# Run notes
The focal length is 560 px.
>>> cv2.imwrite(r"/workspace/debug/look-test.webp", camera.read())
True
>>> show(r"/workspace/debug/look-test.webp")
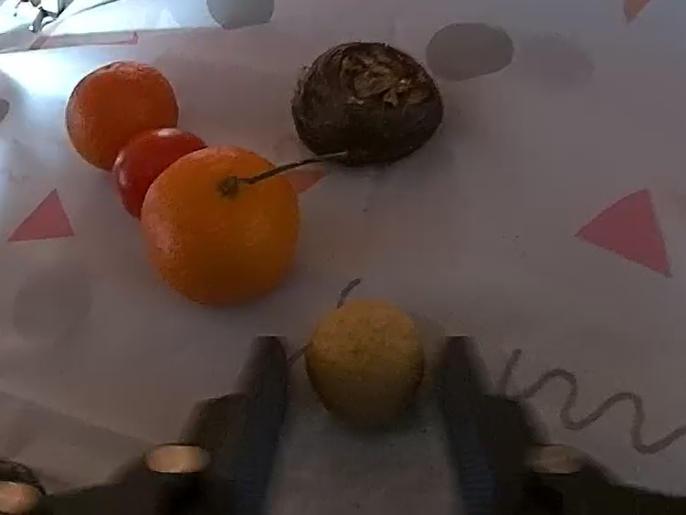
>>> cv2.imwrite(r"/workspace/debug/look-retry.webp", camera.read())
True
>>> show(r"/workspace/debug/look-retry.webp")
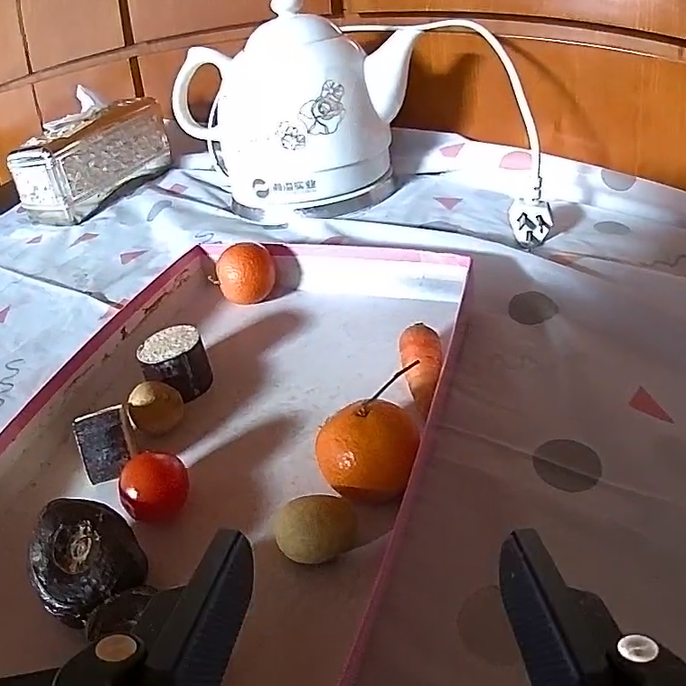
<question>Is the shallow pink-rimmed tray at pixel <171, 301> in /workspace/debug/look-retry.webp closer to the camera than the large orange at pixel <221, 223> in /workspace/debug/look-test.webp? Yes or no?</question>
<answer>no</answer>
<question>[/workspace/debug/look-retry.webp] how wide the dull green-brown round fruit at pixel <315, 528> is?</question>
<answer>around 3.0 cm</answer>
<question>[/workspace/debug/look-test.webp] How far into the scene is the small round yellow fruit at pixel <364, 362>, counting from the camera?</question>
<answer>around 11.2 cm</answer>
